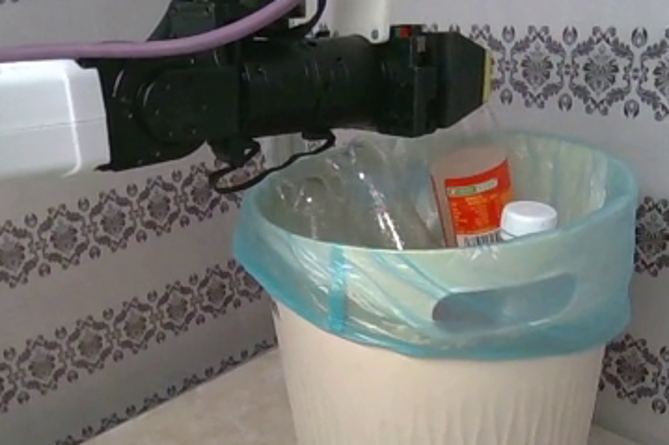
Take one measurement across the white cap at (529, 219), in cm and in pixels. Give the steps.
True size: about 3.0 cm
Endpoints: (502, 219), (556, 219)
Size in the image = 556 - 502 = 54 px
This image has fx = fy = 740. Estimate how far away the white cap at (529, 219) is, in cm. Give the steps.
Distance = focal length * true size / size in the image = 740 * 3.0 / 54 = 41.1 cm
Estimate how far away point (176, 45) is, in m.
0.363
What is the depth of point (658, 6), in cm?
55.7
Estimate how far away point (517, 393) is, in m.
0.451
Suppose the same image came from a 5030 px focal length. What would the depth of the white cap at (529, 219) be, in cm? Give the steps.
Distance = focal length * true size / size in the image = 5030 * 3.0 / 54 = 279.4 cm
